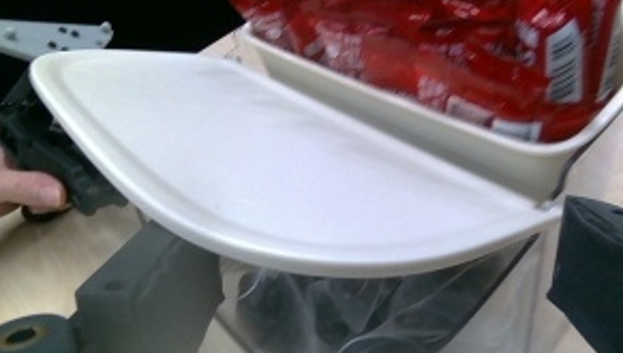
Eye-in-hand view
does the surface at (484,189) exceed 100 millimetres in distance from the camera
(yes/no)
yes

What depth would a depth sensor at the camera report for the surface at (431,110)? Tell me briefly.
Maybe 136 millimetres.

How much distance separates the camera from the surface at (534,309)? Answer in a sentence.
I'd say 148 millimetres.

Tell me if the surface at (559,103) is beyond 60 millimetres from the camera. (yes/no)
yes

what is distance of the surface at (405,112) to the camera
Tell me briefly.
About 142 millimetres from the camera.

